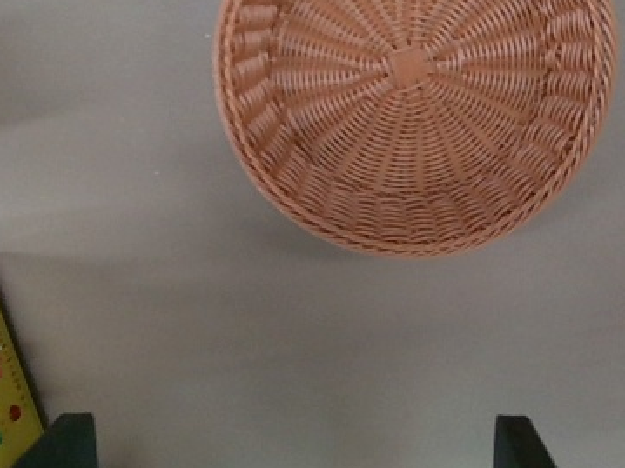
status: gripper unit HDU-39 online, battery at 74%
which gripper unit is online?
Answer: the gripper unit online is HDU-39.
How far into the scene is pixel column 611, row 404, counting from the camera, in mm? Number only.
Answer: 642
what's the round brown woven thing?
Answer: it's a basket.
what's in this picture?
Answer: a round, brown woven basket sits on a plain grey surface, with part of a yellow object at the left edge and two dark gripper tips at the bottom.
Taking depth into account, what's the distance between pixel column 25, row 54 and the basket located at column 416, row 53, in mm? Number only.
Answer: 318
